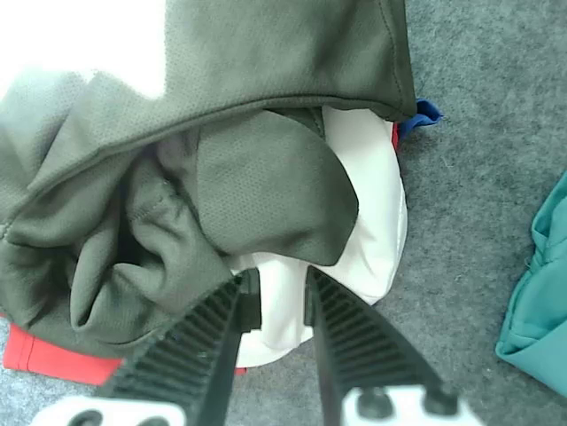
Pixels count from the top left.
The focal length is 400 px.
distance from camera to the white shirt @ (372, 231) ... 184 millimeters.
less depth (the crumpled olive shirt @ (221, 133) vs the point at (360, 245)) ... The crumpled olive shirt @ (221, 133).
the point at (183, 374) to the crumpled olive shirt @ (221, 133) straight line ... 83 millimeters.
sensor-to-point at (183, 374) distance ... 82 millimeters.
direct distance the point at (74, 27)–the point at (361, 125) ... 117 millimeters.
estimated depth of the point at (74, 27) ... 137 millimeters.
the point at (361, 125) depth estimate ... 180 millimeters.
